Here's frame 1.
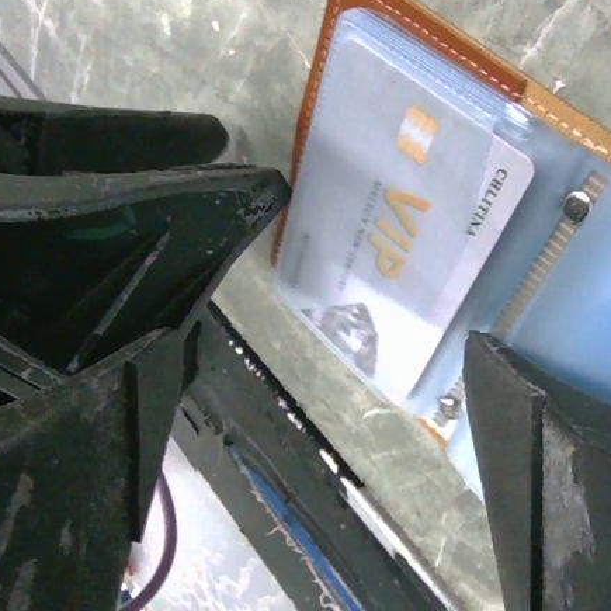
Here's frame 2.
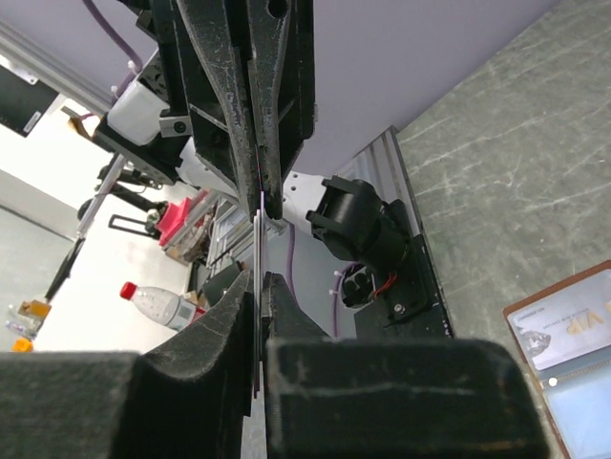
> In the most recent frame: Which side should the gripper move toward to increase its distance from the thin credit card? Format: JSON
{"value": "left"}
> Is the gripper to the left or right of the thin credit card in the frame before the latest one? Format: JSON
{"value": "left"}
